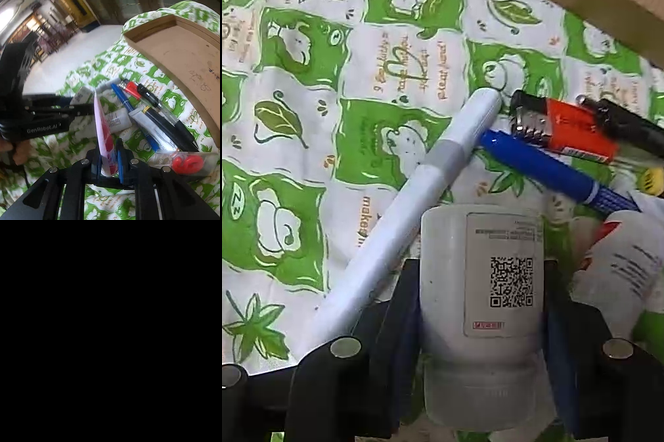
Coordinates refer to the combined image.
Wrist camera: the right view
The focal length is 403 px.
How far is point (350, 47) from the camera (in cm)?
15.8
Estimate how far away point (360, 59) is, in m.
0.156
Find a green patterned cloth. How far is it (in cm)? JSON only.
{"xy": [235, 120], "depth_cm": 13.1}
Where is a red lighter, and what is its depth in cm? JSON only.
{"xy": [570, 130], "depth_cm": 16.4}
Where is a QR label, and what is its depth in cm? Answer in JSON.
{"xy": [485, 257], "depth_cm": 9.6}
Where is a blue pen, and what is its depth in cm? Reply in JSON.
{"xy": [550, 172], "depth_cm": 15.3}
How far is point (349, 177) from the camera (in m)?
0.135
